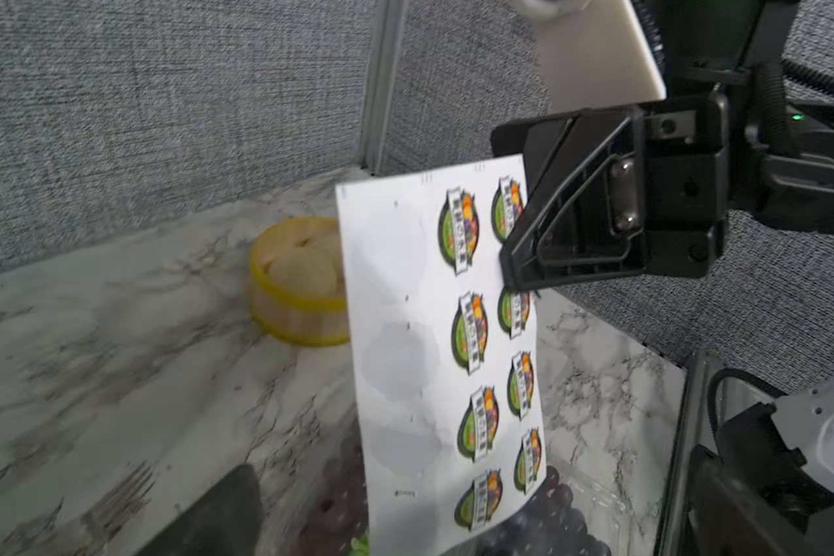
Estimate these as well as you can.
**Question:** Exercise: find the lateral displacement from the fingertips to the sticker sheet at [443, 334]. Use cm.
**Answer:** left by 0.7 cm

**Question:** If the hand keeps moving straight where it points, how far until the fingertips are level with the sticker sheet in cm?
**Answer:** 2.8 cm

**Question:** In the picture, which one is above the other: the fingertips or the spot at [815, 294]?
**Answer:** the spot at [815, 294]

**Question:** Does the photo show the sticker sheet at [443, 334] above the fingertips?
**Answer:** yes

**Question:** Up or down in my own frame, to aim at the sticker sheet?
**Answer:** up

